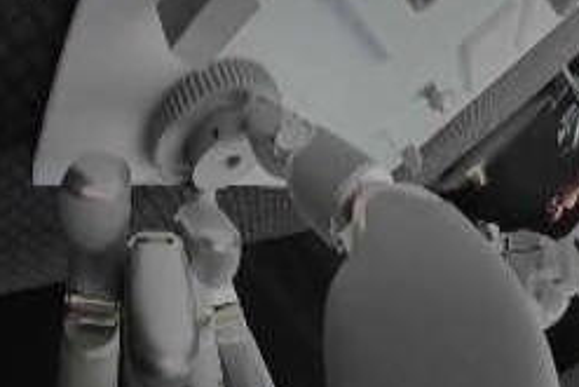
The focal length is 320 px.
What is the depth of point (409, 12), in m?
0.120
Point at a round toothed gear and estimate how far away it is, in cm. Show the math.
Position in the image: (216, 97)
Opposite edges: (153, 155), (262, 66)
Apparent span = √((262 − 153)² + (155 − 66)²) = 141 px
Real span ≈ 5.3 cm
Distance from the camera = focal length × real span / apparent span = 320 × 5.3 / 141 = 12.0 cm
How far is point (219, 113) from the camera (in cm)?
12.0
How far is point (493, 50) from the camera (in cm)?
21.4
